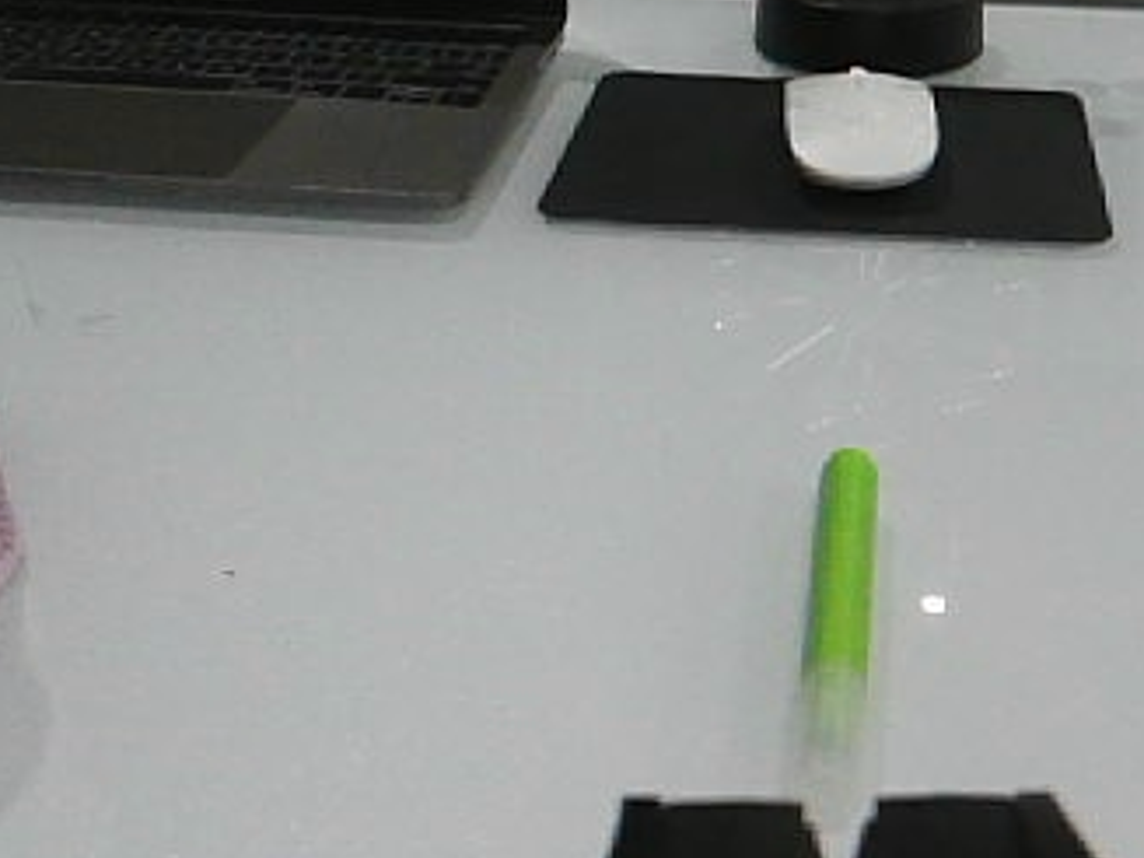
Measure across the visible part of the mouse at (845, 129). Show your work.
Physical size ≈ 5.8 cm
Edges: (785, 129), (939, 129)
Size in pixels = 939 - 785 = 154 px
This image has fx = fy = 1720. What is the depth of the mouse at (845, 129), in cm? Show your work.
Depth = focal length × physical size / size in pixels = 1720 × 5.8 / 154 = 64.8 cm
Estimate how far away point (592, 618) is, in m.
0.416
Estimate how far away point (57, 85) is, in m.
0.690
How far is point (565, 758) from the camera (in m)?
0.372
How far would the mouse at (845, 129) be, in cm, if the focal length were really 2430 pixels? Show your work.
Depth = focal length × physical size / size in pixels = 2430 × 5.8 / 154 = 91.5 cm
